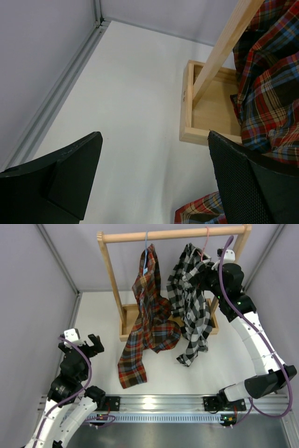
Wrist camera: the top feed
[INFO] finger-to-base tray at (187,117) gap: 28.5 cm
